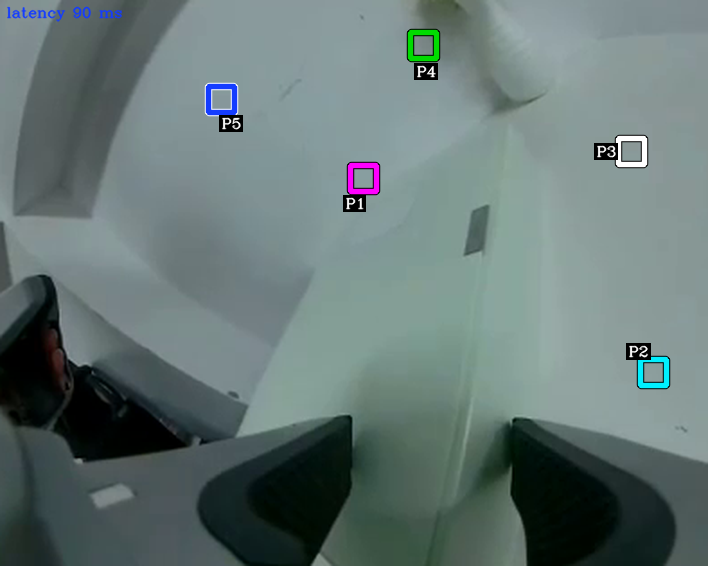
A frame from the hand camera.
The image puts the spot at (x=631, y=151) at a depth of 129 mm.
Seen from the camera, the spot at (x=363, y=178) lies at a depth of 547 mm.
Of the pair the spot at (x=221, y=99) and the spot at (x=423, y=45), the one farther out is the spot at (x=221, y=99).
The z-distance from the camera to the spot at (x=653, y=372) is 65 mm.
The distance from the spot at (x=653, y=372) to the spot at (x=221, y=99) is 688 mm.
